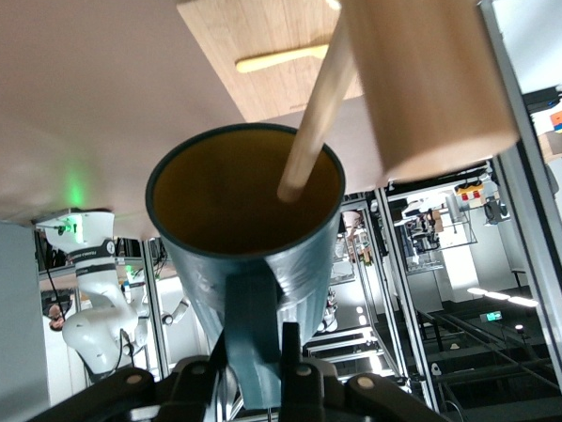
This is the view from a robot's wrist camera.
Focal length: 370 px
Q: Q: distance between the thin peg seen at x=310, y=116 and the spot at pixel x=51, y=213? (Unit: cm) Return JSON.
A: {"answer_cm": 114.2}
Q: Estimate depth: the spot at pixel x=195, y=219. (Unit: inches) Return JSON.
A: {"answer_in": 7.1}
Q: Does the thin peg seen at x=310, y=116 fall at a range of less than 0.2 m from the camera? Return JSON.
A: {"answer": true}
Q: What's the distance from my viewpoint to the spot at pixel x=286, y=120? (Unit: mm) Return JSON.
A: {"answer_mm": 747}
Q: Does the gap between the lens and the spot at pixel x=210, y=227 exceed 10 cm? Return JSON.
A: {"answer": true}
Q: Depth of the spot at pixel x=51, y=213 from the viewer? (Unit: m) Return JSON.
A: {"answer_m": 1.042}
